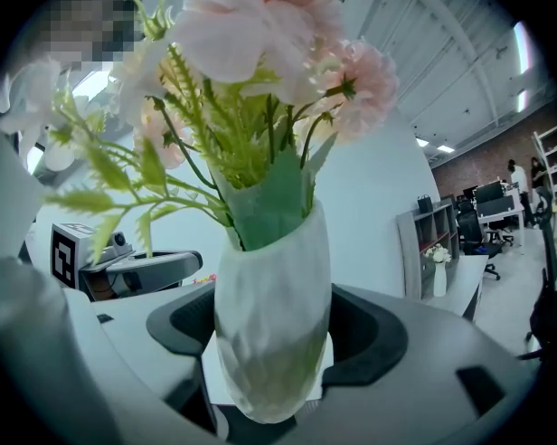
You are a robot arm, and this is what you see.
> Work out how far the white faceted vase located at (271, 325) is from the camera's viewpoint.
2.7 inches
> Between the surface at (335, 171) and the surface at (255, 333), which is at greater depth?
the surface at (335, 171)
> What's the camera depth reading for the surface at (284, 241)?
3.1 inches
